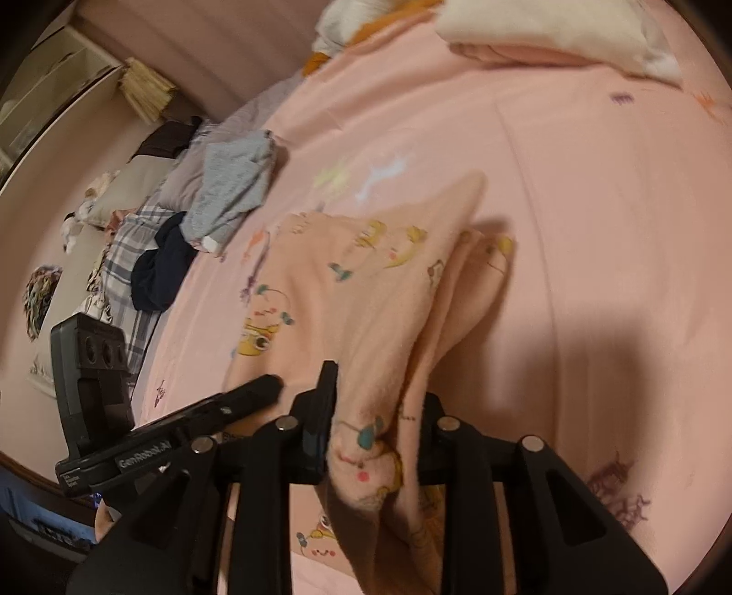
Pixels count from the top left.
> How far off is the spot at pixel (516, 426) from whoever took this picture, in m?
Approximately 0.10 metres.
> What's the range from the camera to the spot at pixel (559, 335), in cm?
Approximately 11 centimetres.
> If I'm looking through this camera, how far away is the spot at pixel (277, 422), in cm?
Approximately 8 centimetres.
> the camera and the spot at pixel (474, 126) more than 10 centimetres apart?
Yes.
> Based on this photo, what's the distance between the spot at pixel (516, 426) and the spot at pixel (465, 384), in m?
Approximately 0.03 metres.
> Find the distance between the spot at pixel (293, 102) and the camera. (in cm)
Approximately 43 centimetres.
